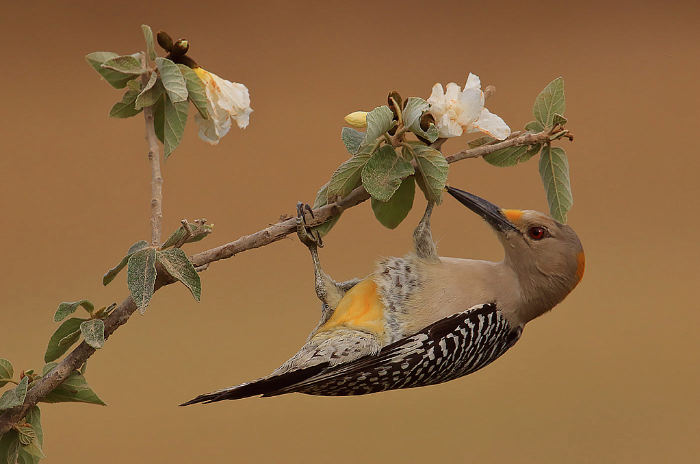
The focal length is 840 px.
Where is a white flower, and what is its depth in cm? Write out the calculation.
Pixel: (464, 111)
Endpoints: (430, 94), (510, 133)
Size in the image = sqrt((510 - 430)**2 + (133 - 94)**2) = 89 px
Physical size ~ 3.3 cm
Distance = focal length * physical size / size in the image = 840 * 3.3 / 89 = 31.1 cm
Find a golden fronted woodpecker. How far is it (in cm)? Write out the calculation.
Pixel: (425, 310)
Endpoints: (185, 403), (579, 243)
Size in the image = sqrt((579 - 185)**2 + (403 - 243)**2) = 425 px
Physical size ~ 19.8 cm
Distance = focal length * physical size / size in the image = 840 * 19.8 / 425 = 39.1 cm
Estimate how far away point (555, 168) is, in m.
0.340
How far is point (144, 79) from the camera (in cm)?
32.2
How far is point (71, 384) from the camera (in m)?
0.327
